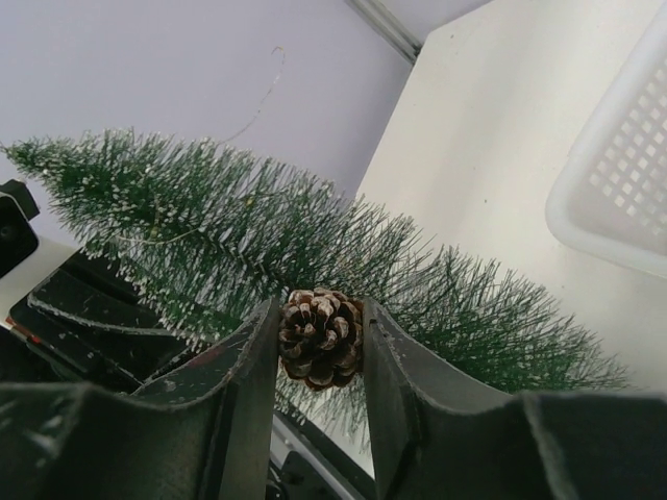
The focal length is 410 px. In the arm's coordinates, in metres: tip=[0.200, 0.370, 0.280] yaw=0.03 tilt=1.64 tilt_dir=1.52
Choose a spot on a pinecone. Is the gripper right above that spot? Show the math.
Pinecone: at (320, 343)
Spot straight below the gripper: (323, 308)
Error right in the picture ≈ 0.001 m
Error up in the picture ≈ -0.016 m
Picture right, in the arm's axes = (cos(yaw), sin(yaw)) = (cos(0.03), sin(0.03)) = (1.000, 0.030)
Picture up, in the arm's axes = (-sin(yaw), cos(yaw)) = (-0.030, 1.000)
Move = error right × picture right + error up × picture up = 0.001 × (1.000, 0.030) + (-0.016) × (-0.030, 1.000) = (0.001, -0.016) m
New position = tip + move = (0.200, 0.370) + (0.001, -0.016) = (0.201, 0.354) m
Distance to move = √(0.001² + (-0.016)²) = 0.016 m
Lined up (within 0.02 m)? 0.016 < 0.02, so yes
